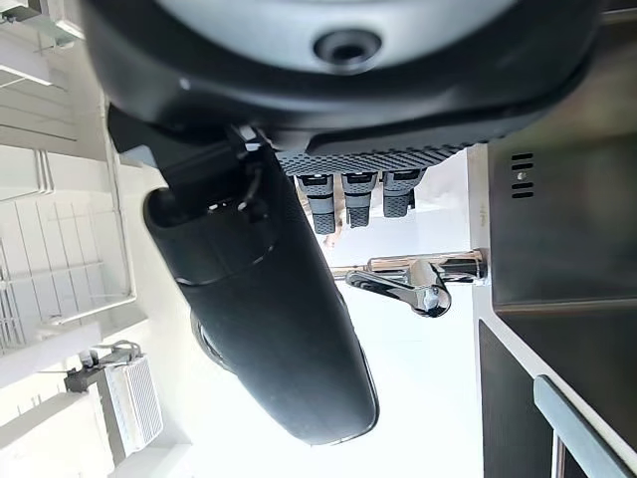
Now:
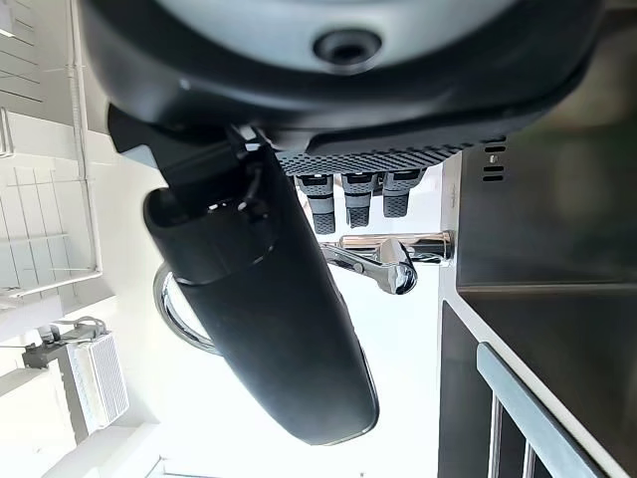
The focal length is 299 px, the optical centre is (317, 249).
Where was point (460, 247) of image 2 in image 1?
[493, 265]
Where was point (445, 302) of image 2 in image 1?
[481, 321]
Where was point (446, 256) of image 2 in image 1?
[479, 275]
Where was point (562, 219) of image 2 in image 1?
[600, 232]
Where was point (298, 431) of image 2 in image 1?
on the gripper
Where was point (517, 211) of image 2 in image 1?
[550, 226]
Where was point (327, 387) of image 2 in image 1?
moved
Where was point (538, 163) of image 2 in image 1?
[569, 177]
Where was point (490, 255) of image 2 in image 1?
[525, 272]
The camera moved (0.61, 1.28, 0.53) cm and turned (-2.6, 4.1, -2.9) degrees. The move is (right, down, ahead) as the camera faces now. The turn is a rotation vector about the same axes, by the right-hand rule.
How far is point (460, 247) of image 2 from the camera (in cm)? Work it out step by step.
In image 1: (493, 265)
Lens distortion: small
Corrected for the turn = (493, 265) rotated by (2.6, -4.1, 2.9) degrees = (464, 259)
Disparity in y = 259 - 247 = 12 px
Pixels from centre = 259 - 249 = 10 px
Depth = (focal length * move down - pixels from centre * move ahead) / disparity = (299 * 1.28 - 10 * 0.53) / 12 = (382.72 - 5.3) / 12 = 377.42 / 12 = 31.5 cm
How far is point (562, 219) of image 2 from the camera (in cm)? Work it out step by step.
In image 1: (600, 232)
Lens distortion: small
Corrected for the turn = (600, 232) rotated by (2.6, -4.1, 2.9) degrees = (563, 233)
Disparity in y = 233 - 219 = 14 px
Pixels from centre = 233 - 249 = -16 px
Depth = (focal length * move down - pixels from centre * move ahead) / disparity = (299 * 1.28 - (-16) * 0.53) / 14 = (382.72 - (-8.48)) / 14 = 391.2 / 14 = 27.9 cm
